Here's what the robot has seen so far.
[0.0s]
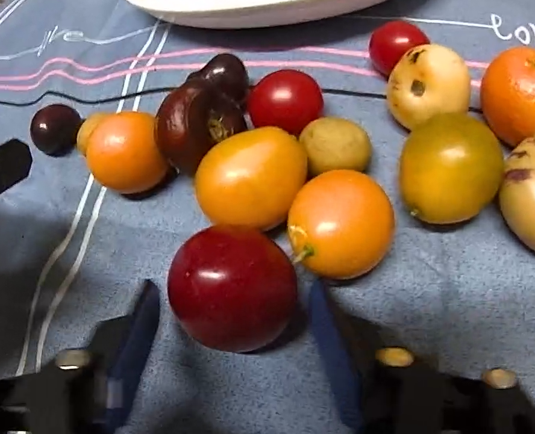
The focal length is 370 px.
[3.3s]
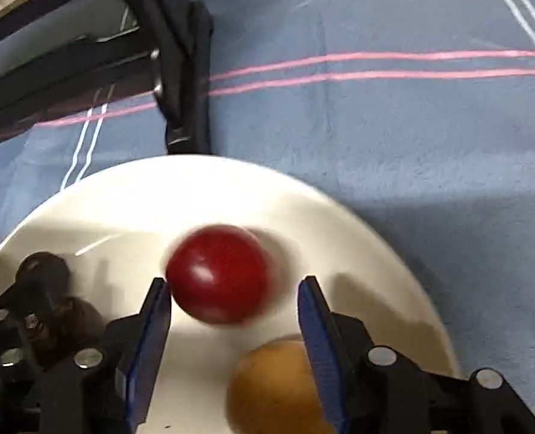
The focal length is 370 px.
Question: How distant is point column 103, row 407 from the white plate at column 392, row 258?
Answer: 0.098m

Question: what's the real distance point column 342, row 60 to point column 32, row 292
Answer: I get 0.197m.

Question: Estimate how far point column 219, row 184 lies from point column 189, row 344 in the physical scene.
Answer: It's about 0.071m.

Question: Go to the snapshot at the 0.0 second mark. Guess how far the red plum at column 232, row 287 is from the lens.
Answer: 0.097m.

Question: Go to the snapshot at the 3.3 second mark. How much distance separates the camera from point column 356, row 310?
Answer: 0.128m.

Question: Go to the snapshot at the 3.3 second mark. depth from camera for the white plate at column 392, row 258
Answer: Looks like 0.121m.

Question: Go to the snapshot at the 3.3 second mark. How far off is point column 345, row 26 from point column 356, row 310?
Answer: roughly 0.166m

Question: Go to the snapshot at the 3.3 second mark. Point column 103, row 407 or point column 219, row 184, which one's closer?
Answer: That would be point column 103, row 407.

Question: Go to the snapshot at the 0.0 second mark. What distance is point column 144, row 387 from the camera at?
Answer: Somewhere near 0.119m.

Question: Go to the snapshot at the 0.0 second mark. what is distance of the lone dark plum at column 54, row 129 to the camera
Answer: Maybe 0.177m.

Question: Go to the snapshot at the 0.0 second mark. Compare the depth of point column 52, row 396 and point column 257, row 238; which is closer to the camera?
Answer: The nearer one is point column 52, row 396.

